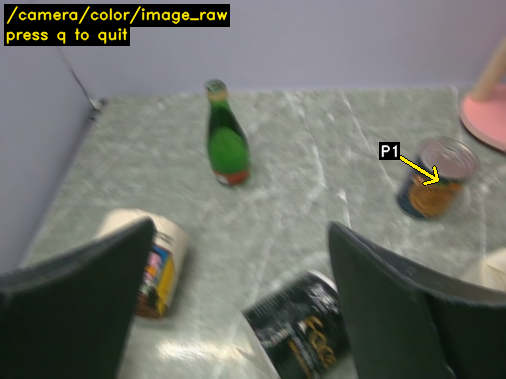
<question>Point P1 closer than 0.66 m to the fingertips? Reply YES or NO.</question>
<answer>YES.</answer>
